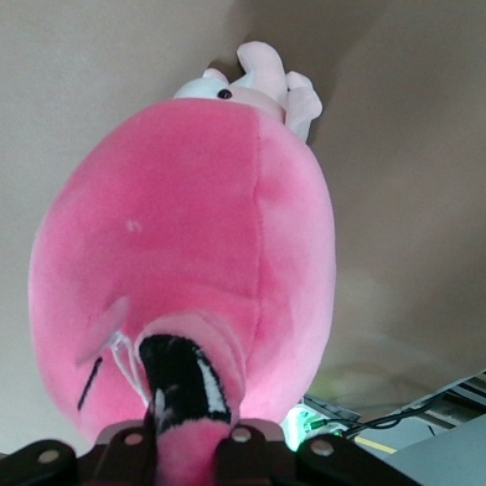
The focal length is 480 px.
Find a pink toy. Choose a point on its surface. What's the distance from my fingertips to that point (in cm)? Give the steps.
Where the fingertips would meet: pixel (197, 397), depth ~ 16.4 cm
Pink toy: pixel (182, 264), depth ~ 15.5 cm
Forward = object depth - fingertip depth = 15.5 - 16.4 = -0.9 cm
Right of the fingertips ~ -0.4 cm
Down from the fingertips ~ -4.6 cm
Total distance = sqrt(forward**2 + right**2 + down**2) = sqrt((-0.9)**2 + (-0.4)**2 + (-4.6)**2) = 4.7 cm
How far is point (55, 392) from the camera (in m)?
0.167
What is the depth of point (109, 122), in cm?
54.6
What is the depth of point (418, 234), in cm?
63.6
